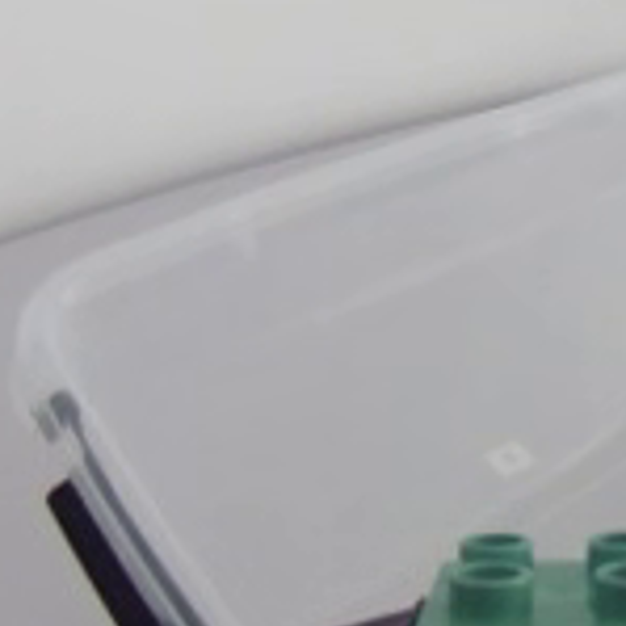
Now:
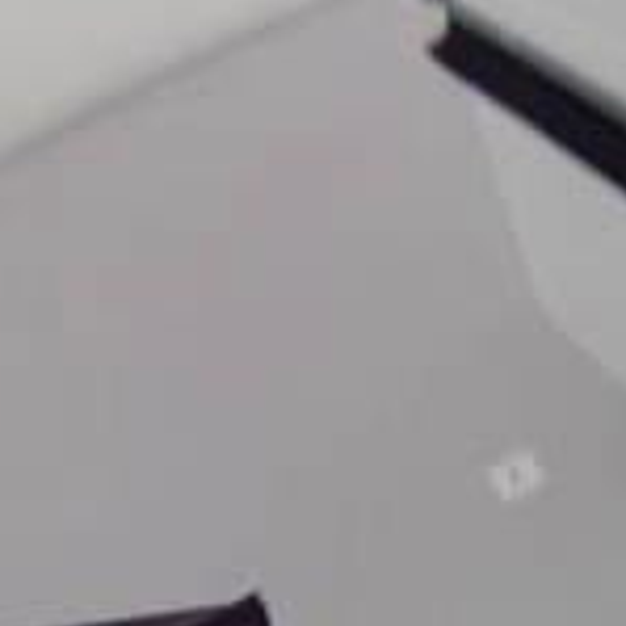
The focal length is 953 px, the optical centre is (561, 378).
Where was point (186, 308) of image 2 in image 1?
out of view
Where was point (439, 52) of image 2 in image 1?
[54, 502]
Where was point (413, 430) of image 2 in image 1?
out of view
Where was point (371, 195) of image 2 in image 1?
hidden
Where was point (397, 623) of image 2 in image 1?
out of view
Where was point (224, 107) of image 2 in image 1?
out of view
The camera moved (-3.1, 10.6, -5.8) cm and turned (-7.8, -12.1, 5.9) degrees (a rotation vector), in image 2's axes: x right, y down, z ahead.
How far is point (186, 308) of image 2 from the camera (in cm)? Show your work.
In image 1: out of view, so can't triangulate
Depth ≈ 42.9 cm
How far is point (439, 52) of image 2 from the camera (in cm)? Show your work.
In image 1: (54, 502)
Lens distortion: too large to triangulate
Depth ≈ 26.7 cm
